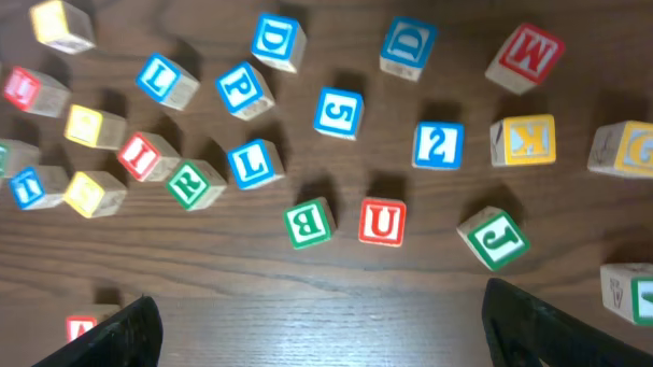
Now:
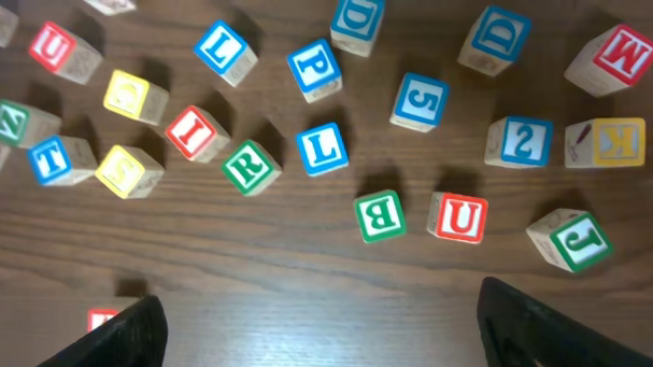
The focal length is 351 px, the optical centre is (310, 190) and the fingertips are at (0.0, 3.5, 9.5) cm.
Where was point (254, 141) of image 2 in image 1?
[196, 160]
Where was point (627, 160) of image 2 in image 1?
[539, 157]
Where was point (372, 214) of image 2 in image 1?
[299, 222]
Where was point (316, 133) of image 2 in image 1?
[245, 151]
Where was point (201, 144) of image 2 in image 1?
[149, 166]
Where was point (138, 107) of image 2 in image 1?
[94, 136]
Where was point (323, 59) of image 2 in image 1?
[246, 81]
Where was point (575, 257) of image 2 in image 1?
[493, 256]
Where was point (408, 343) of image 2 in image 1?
[351, 341]
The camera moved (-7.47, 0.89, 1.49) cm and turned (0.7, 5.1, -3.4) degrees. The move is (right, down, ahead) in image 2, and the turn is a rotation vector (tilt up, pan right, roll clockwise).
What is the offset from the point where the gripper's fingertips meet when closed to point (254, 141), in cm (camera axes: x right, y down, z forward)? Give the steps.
Same point in image 1: (196, 160)
Lens distortion: small
Without the rotation = (196, 160) rotated by (-0.7, -5.1, 3.4) degrees = (162, 156)
Shift in x = 162 − 254 = -92 px
Pixels from centre = 162 − 310 = -148 px
Depth = (focal length × move right − pixels from centre × move ahead) ÷ shift = (351 × (-7.47) − (-148) × 1.49) ÷ (-92) = (-2621.97 − (-220.52)) ÷ (-92) = -2401.45 ÷ (-92) = 26.1 cm
Right of the camera = (x − centre x) × depth ÷ focal length = (254 − 310) × 26.1 ÷ 351 = -4.2 cm
Down from the camera = (y − centre y) × depth ÷ focal length = (141 − 190) × 26.1 ÷ 351 = -3.6 cm
From the fingertips = (right, down, depth) − fingertips = (-4.2, -3.6, 26.1) − (0.0, 3.5, 9.5) = (-4.2, -7.1, 16.6) cm
Between the fingers? no
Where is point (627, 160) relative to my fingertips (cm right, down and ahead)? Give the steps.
Same point in image 1: (539, 157)
Lens distortion: small
Without the rotation = (539, 157) rotated by (-0.7, -5.1, 3.4) degrees = (498, 175)
Shift in x = 498 − 627 = -129 px
Pixels from centre = 498 − 310 = 188 px
Depth = (focal length × move right − pixels from centre × move ahead) ÷ shift = (351 × (-7.47) − 188 × 1.49) ÷ (-129) = (-2621.97 − 280.12) ÷ (-129) = -2902.09 ÷ (-129) = 22.5 cm
Right of the camera ≈ 20.6 cm
Down from the camera ≈ -1.9 cm
From the fingertips = (right, down, depth) − fingertips = (20.6, -1.9, 22.5) − (0.0, 3.5, 9.5) = (20.6, -5.4, 13.0) cm
Between the fingers? no
